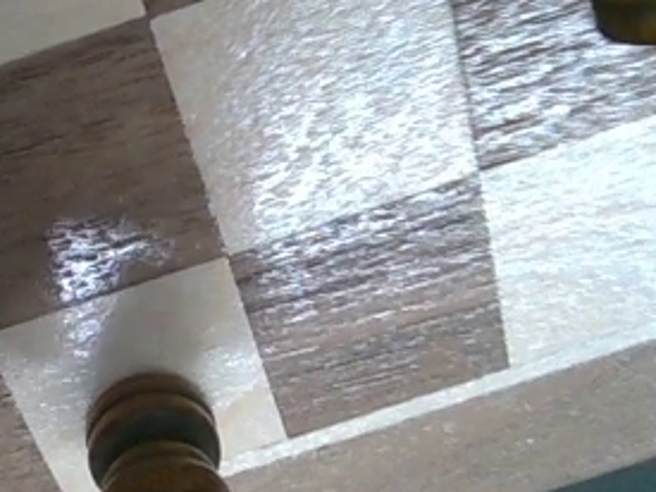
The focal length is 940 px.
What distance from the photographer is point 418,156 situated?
0.359 ft

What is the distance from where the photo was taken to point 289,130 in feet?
0.340

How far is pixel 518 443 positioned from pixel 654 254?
0.104ft

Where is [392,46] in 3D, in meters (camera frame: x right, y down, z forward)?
(0.007, -0.021, 0.102)

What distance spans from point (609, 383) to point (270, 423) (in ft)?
0.154

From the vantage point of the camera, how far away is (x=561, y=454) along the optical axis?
0.456ft

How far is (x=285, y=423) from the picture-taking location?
0.124m

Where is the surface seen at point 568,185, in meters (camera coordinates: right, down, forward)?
(0.028, -0.007, 0.117)

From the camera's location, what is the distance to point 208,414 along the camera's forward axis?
0.384 ft

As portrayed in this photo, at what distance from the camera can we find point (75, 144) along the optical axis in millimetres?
98

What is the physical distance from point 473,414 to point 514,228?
0.028 metres

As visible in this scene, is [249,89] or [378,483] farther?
[378,483]

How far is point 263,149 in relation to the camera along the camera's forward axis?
0.104 metres

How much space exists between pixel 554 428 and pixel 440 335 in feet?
0.084

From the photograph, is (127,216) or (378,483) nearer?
(127,216)

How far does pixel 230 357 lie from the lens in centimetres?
11.7

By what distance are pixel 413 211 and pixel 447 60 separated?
0.060 feet

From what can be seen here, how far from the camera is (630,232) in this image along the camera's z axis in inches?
4.82

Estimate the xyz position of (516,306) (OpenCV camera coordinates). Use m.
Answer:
(0.023, 0.008, 0.124)
